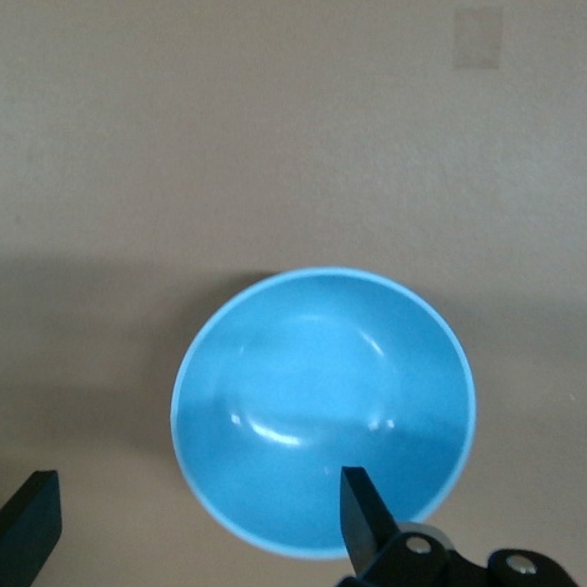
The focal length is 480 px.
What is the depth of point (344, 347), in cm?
24.9
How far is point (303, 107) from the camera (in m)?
0.235
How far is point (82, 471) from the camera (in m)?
0.267
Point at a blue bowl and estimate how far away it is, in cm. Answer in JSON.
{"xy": [327, 405], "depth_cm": 25.4}
